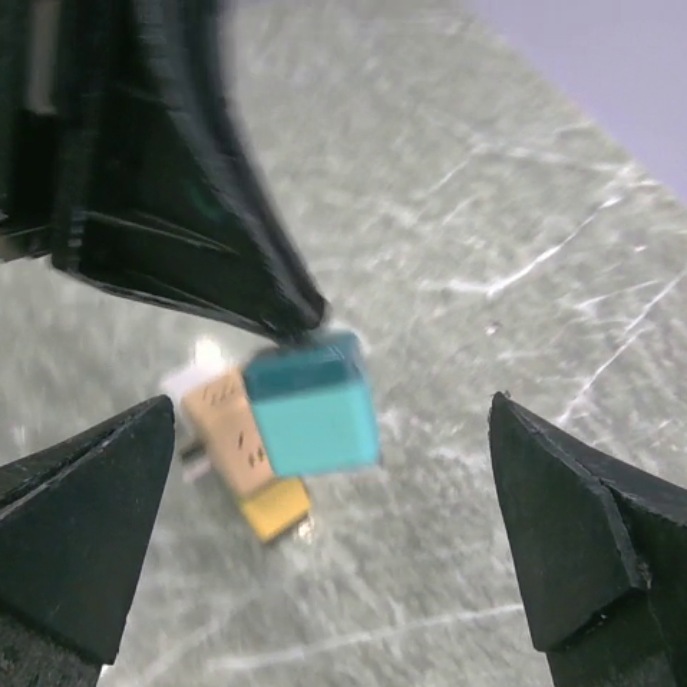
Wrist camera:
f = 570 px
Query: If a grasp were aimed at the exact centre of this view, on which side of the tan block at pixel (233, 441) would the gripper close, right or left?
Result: Right
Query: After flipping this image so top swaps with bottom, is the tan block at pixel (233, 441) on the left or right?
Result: Left
